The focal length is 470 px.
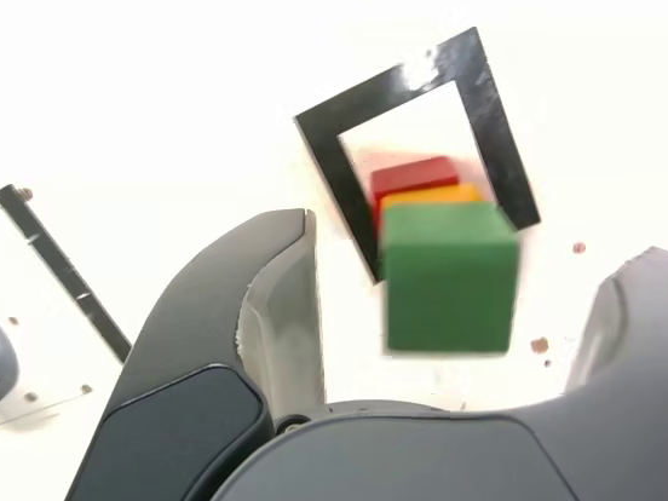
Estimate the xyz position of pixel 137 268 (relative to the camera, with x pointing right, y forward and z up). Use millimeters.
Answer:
(-125, 293, -11)

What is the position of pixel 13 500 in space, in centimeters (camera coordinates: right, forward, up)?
(-28.6, 40.0, -22.3)

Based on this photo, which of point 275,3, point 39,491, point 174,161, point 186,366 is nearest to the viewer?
point 186,366

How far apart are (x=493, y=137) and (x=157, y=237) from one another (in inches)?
7.80

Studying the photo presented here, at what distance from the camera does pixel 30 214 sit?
0.282m

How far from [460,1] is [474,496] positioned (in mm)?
226

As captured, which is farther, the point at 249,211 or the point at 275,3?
the point at 249,211

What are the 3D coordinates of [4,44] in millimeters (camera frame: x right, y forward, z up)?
(-175, 243, 110)

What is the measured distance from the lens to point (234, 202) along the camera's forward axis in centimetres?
27.0

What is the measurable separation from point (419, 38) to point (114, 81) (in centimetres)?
15.9

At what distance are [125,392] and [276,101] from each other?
201 mm

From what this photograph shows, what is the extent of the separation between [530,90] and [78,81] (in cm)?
23.4

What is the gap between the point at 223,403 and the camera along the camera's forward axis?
67mm

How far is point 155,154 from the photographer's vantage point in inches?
10.30

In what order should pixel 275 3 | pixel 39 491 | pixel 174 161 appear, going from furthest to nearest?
pixel 39 491, pixel 174 161, pixel 275 3

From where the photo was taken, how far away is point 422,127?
0.245 m

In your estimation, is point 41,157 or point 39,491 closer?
point 41,157

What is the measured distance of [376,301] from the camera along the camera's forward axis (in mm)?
289

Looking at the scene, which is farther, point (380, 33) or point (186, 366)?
point (380, 33)

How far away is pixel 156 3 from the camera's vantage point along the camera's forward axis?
0.230 metres

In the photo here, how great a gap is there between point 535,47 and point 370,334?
0.180 meters

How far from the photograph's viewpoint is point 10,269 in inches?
11.81

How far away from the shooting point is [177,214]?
0.276 meters
